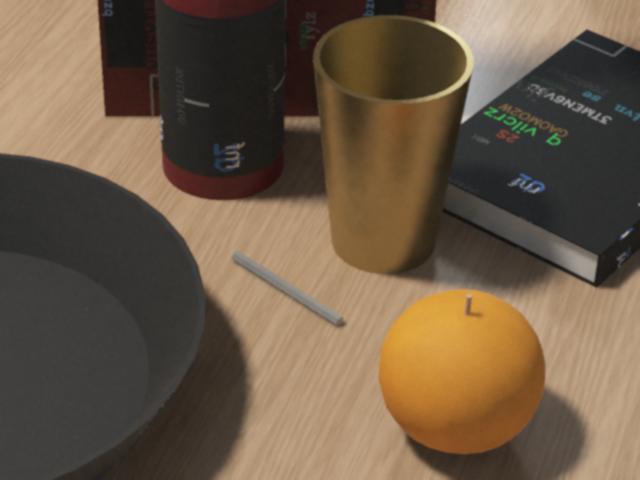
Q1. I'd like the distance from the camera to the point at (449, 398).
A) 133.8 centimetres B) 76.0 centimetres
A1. B

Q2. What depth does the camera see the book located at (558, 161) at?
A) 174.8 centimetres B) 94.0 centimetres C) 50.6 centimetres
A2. B

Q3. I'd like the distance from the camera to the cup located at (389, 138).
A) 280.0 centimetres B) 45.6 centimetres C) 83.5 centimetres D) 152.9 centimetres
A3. C

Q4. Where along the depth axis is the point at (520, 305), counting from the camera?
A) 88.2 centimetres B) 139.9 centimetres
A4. A

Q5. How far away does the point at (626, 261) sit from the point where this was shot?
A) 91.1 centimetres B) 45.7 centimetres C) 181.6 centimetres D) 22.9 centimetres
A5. A

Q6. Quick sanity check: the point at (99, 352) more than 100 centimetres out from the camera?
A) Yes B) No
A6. B

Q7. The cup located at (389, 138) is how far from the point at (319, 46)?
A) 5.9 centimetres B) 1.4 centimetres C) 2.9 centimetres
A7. A

